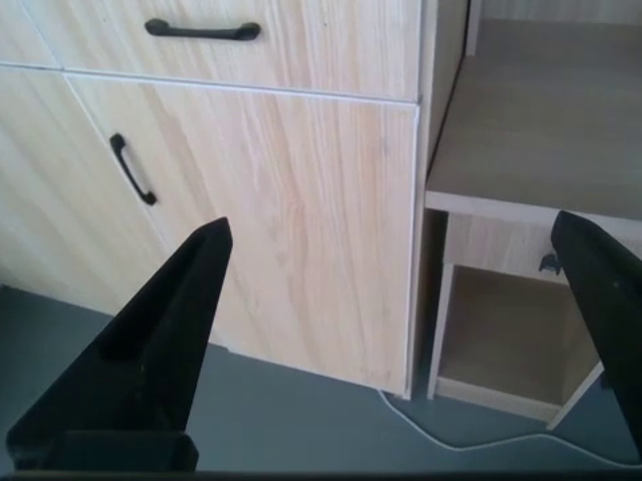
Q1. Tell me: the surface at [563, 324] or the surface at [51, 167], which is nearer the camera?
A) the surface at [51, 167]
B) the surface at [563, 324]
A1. A

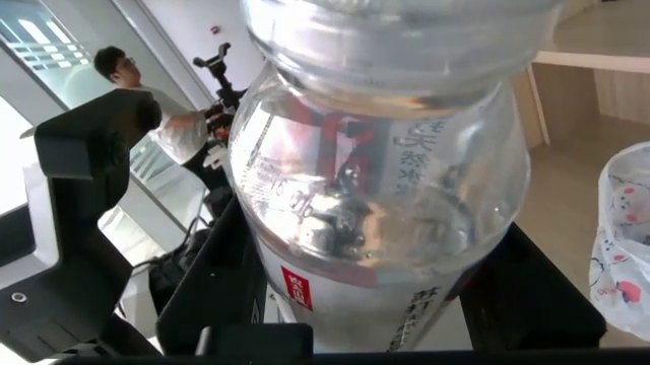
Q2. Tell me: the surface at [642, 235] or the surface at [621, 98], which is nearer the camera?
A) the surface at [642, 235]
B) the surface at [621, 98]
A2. A

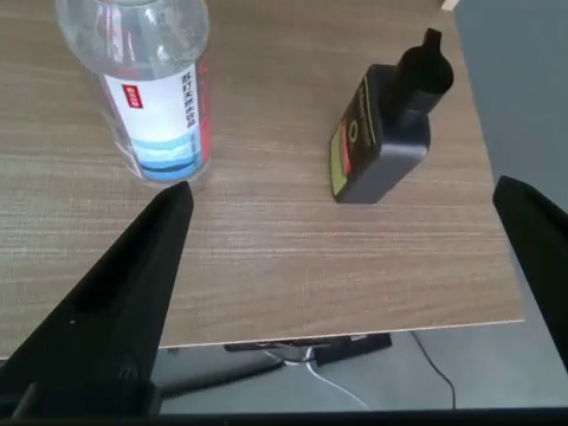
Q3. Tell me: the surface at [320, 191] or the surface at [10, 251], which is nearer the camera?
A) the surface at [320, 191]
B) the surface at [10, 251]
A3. B

